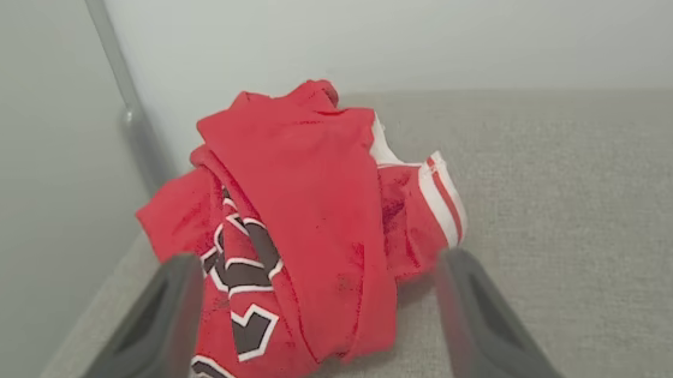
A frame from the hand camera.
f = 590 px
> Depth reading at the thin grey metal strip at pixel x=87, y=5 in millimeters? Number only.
705
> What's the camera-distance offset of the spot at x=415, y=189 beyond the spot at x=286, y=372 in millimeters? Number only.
43
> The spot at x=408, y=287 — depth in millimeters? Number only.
295
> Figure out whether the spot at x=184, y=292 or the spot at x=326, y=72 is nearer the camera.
spot at x=184, y=292
